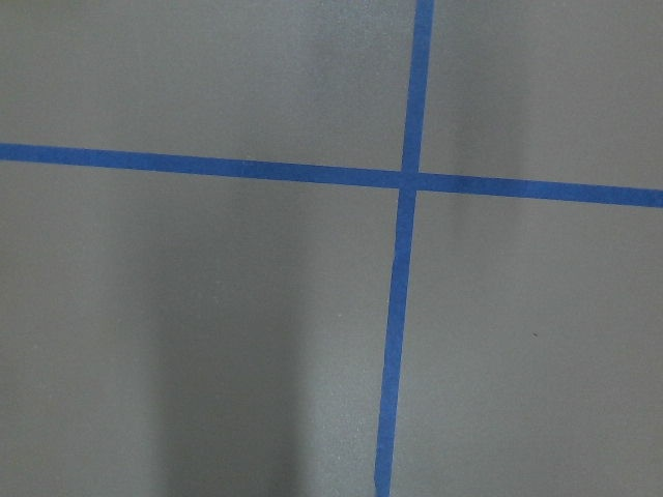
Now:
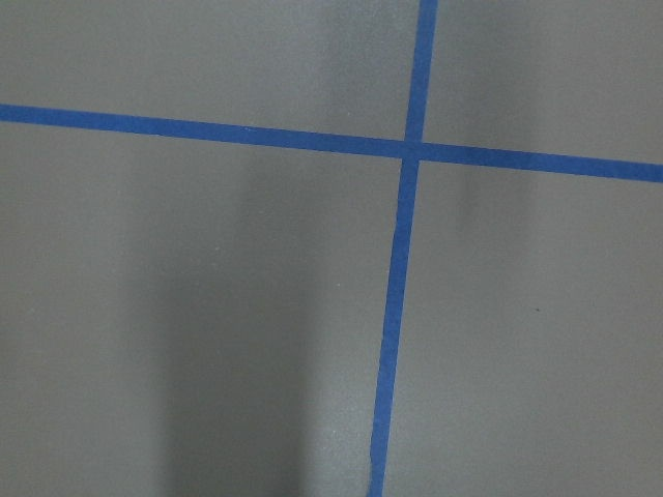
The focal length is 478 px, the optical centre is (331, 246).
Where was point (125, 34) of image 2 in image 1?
[119, 70]
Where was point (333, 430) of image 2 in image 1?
[337, 457]
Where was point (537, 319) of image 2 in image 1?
[535, 343]
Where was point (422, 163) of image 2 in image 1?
[419, 192]
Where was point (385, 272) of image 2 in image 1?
[385, 301]
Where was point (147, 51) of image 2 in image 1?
[141, 86]
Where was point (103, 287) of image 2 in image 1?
[104, 323]
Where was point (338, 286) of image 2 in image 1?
[339, 316]
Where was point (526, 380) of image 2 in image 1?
[526, 403]
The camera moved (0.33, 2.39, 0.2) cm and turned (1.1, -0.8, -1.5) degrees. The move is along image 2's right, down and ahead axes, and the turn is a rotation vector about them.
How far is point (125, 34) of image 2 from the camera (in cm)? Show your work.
Same point in image 1: (119, 70)
Lens distortion: small
Corrected for the turn = (119, 70) rotated by (-1.1, 0.8, 1.5) degrees = (133, 76)
Parallax in y = 76 - 34 = 42 px
Pixels from centre = 76 - 246 = -170 px
Depth = (focal length * move down - pixels from centre * move ahead) / parallax = (478 * 2.39 - (-170) * 0.2) / 42 = (1142.42 - (-34)) / 42 = 1176.42 / 42 = 28.0 cm
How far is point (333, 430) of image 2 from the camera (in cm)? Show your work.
Same point in image 1: (337, 457)
Lens distortion: small
Corrected for the turn = (337, 457) rotated by (-1.1, 0.8, 1.5) degrees = (338, 468)
Parallax in y = 468 - 430 = 38 px
Pixels from centre = 468 - 246 = 222 px
Depth = (focal length * move down - pixels from centre * move ahead) / parallax = (478 * 2.39 - 222 * 0.2) / 38 = (1142.42 - 44.4) / 38 = 1098.02 / 38 = 28.9 cm
